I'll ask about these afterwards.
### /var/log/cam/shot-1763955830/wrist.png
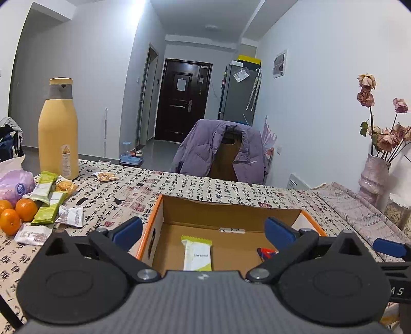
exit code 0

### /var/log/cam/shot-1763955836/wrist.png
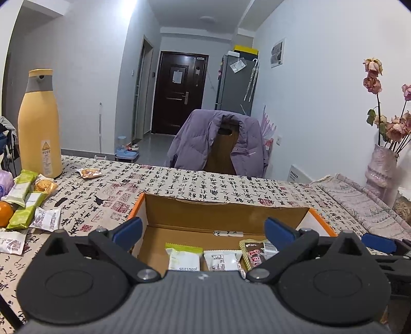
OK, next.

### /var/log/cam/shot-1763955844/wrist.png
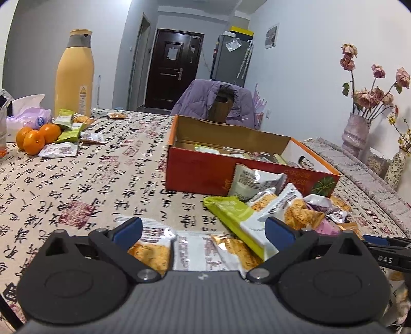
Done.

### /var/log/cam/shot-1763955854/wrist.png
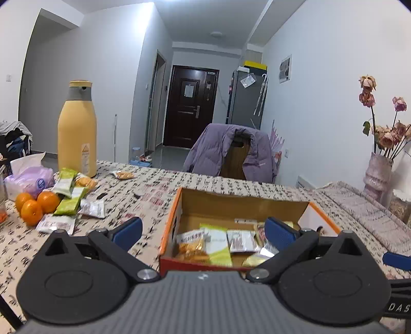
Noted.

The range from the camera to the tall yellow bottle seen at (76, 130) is 1.5 feet.
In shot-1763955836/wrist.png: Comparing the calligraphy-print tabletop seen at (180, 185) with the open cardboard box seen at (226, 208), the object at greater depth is the calligraphy-print tabletop.
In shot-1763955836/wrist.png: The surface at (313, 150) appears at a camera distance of 4.0 feet.
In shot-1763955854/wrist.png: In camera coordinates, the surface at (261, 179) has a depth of 4.1 feet.
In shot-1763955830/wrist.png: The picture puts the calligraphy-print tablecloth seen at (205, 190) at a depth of 2.0 feet.
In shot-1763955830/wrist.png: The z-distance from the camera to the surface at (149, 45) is 9.3 feet.
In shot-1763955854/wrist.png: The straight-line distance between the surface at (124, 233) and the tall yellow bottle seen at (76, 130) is 1.7 feet.
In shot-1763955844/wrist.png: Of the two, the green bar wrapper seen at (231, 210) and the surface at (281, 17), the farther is the surface at (281, 17).
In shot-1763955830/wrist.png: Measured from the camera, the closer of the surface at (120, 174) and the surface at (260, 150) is the surface at (120, 174).
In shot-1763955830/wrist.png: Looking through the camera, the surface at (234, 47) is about 12.4 feet away.
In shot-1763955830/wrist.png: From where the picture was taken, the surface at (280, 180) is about 5.8 feet away.
